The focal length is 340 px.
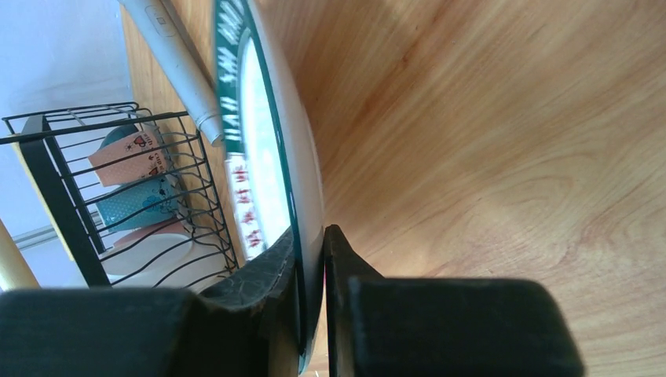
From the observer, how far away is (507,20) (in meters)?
0.116

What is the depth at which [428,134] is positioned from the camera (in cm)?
15.7

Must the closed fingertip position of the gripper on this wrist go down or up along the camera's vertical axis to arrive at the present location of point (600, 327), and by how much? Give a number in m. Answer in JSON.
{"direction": "down", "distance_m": 0.035}

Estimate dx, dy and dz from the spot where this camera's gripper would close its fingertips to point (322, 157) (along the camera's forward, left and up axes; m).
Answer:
(0.080, -0.001, 0.038)

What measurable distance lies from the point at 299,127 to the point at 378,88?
0.076 m

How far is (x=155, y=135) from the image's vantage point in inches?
19.72

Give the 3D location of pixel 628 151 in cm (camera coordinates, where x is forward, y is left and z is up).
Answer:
(10.2, -9.2, 1.1)

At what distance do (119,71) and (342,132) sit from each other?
1.913 ft

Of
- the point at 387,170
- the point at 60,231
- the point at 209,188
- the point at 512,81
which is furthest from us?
the point at 209,188

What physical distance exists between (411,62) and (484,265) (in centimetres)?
10.0

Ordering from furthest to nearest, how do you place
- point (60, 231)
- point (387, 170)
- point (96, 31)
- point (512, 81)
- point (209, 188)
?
point (96, 31), point (209, 188), point (60, 231), point (387, 170), point (512, 81)

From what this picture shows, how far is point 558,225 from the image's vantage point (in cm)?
12.5

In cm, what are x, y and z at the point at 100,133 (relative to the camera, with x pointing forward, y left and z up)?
(66.6, 45.8, 10.5)

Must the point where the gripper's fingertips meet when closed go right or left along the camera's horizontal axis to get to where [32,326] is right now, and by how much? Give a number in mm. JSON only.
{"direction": "left", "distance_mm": 23}

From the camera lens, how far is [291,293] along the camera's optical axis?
88mm

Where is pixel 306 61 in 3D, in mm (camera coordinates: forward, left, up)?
(207, 14, 77)

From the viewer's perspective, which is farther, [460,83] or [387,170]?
[387,170]

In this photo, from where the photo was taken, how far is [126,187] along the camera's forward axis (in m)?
0.499

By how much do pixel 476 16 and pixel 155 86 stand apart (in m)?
0.501

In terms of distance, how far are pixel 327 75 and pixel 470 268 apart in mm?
130

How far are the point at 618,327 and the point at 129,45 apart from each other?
25.97 inches

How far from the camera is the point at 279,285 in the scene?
3.11 inches

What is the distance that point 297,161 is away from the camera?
106 millimetres

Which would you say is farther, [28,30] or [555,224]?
[28,30]

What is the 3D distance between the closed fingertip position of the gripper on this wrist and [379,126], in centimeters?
6.6

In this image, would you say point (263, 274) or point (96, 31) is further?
point (96, 31)

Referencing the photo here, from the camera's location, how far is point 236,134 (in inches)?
9.45
